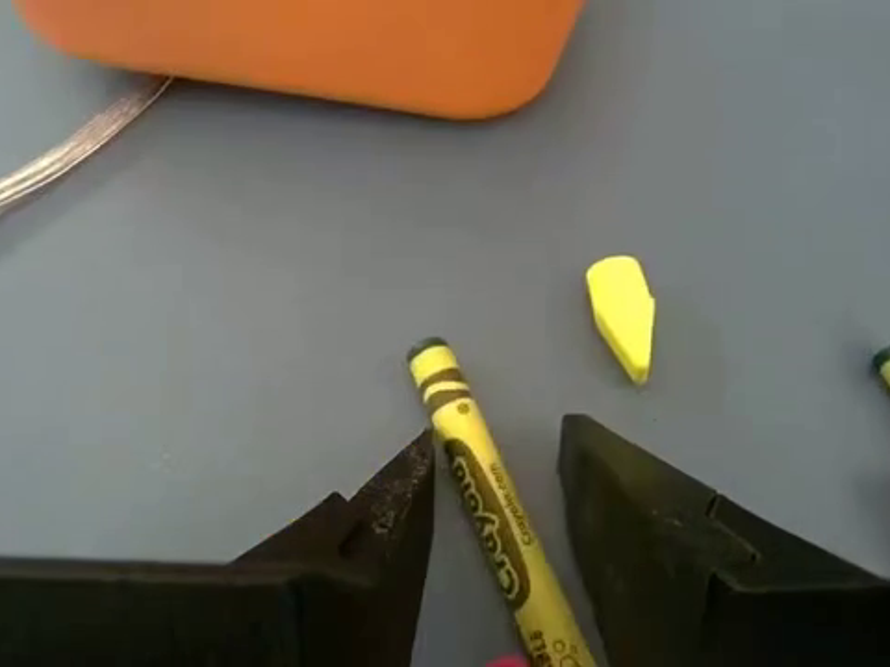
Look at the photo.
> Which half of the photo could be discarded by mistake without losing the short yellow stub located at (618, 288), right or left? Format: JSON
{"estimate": "left"}
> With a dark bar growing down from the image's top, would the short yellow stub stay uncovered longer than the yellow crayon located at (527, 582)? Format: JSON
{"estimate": "no"}
